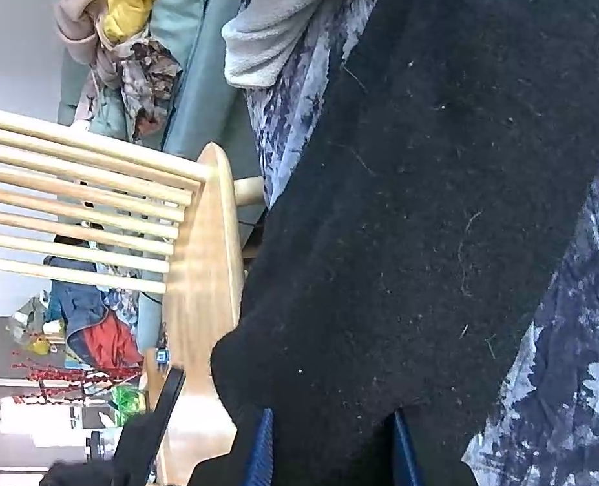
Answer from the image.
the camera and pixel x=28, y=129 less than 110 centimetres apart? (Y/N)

Y

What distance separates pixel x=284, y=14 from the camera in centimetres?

36.0 centimetres

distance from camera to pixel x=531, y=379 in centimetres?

18.2 centimetres

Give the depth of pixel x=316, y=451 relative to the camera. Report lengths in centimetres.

9.4 centimetres

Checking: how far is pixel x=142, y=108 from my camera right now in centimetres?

101.5 centimetres

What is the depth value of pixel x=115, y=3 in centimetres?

91.5 centimetres

